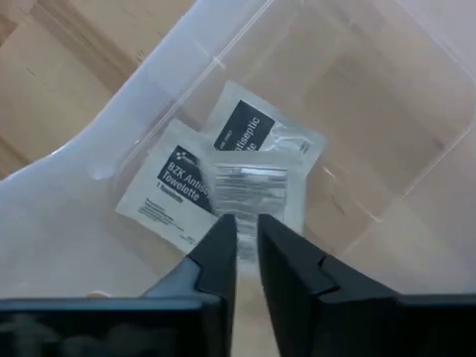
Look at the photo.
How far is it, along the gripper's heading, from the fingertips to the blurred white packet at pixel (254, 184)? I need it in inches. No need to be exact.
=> Approximately 2 inches
